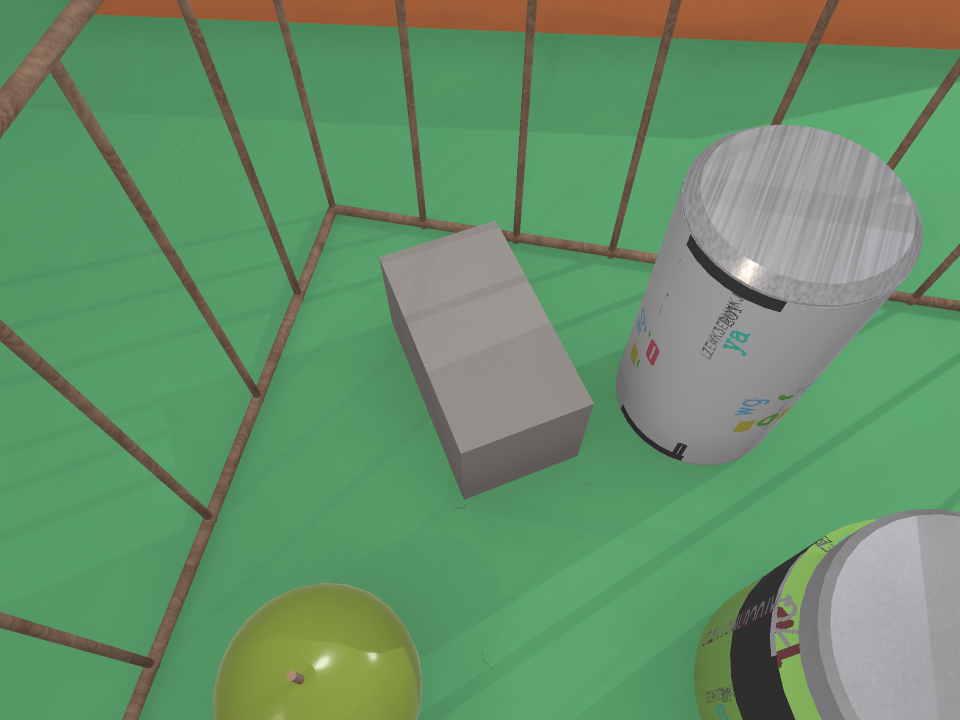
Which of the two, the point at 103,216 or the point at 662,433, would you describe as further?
the point at 103,216

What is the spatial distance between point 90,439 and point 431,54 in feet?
0.910

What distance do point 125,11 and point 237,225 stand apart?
0.626 feet

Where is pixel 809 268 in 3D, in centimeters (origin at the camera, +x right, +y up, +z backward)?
(8.6, 2.4, -18.3)

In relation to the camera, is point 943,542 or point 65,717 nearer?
point 943,542

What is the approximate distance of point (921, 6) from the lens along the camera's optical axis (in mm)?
392

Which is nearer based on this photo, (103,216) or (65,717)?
(65,717)

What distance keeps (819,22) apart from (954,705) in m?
0.193

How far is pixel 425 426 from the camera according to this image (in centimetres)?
29.4

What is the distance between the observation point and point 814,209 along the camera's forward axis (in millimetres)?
193

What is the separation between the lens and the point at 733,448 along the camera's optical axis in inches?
10.53

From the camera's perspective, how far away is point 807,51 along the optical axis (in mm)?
229

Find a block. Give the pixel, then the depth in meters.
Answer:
[485, 358], 0.255 meters

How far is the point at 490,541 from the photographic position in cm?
27.0

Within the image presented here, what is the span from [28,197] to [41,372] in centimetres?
24.4

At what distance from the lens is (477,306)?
266mm

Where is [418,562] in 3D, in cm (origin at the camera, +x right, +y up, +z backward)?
(-2.3, -7.7, -26.6)

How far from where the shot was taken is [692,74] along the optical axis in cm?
40.3
